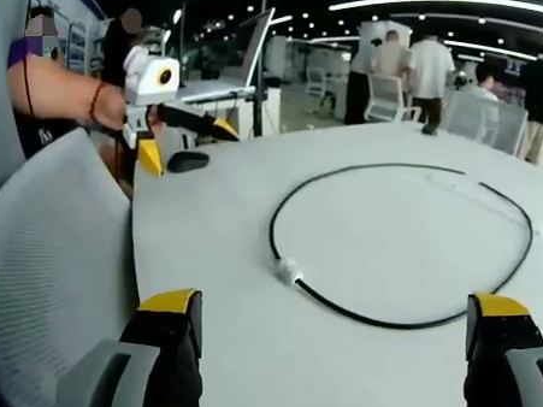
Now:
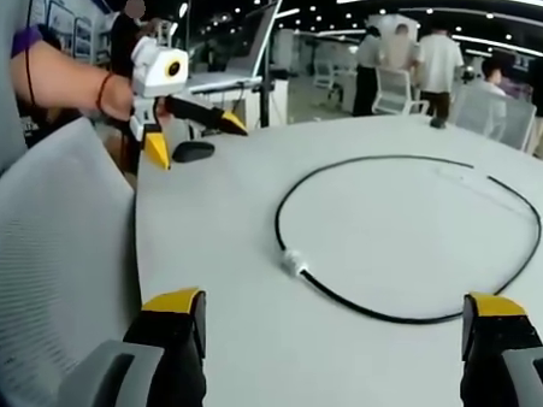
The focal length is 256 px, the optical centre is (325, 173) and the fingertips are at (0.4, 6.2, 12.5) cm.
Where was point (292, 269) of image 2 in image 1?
[287, 278]
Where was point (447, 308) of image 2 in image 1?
[439, 313]
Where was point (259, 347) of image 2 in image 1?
[256, 353]
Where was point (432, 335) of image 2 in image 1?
[427, 339]
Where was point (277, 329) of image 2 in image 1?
[274, 335]
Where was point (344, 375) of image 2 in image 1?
[341, 379]
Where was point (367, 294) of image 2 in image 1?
[361, 302]
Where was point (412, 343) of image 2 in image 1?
[407, 347]
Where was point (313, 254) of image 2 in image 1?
[308, 262]
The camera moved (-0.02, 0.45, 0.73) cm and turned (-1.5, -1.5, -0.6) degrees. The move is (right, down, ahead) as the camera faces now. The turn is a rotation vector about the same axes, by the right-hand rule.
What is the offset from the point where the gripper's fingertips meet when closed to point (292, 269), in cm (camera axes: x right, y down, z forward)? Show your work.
In image 1: (287, 278)
Lens distortion: small
Corrected for the turn = (287, 278) rotated by (1.5, 1.5, 0.6) degrees = (293, 270)
Disparity in x = 293 − 292 = 1 px, too small to triangulate
Depth by eye ≈ 25.7 cm
Right of the camera ≈ -3.5 cm
Down from the camera ≈ 10.1 cm
From the fingertips = (right, down, depth) − fingertips = (-3.5, 10.1, 25.7) − (0.4, 6.2, 12.5) = (-3.9, 3.9, 13.2) cm
Would closing now pinch that exact spot? no
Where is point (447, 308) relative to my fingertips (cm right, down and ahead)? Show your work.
In image 1: (439, 313)
Lens distortion: too large to triangulate
Depth by eye ≈ 21.3 cm
Right of the camera ≈ 12.5 cm
Down from the camera ≈ 13.8 cm
From the fingertips = (right, down, depth) − fingertips = (12.5, 13.8, 21.3) − (0.4, 6.2, 12.5) = (12.1, 7.6, 8.8) cm
Would closing now pinch that exact spot? no
